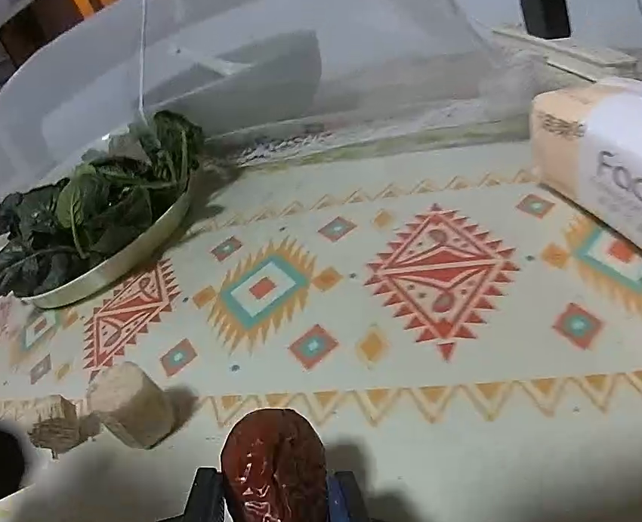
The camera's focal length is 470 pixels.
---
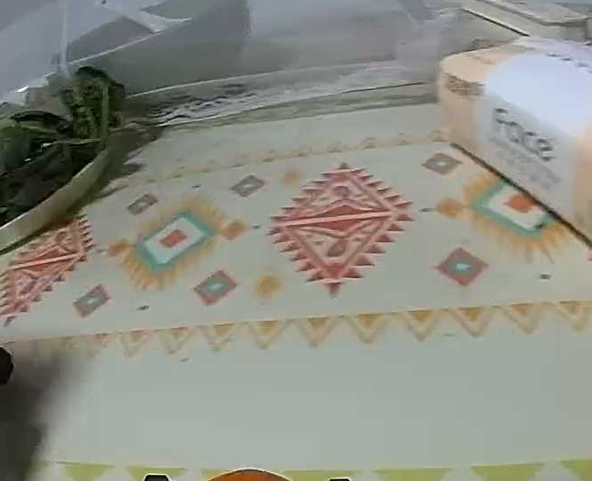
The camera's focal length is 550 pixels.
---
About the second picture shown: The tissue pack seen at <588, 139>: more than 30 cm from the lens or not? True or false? False.
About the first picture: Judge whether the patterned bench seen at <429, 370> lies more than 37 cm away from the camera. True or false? False.
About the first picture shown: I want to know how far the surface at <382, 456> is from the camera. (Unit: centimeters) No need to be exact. 15 cm.
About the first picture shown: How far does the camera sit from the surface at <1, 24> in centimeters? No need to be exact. 120 cm.
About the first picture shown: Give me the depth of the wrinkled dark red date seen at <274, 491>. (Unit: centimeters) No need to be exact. 10 cm.
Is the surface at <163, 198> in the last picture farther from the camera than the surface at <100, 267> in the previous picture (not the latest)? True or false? True.
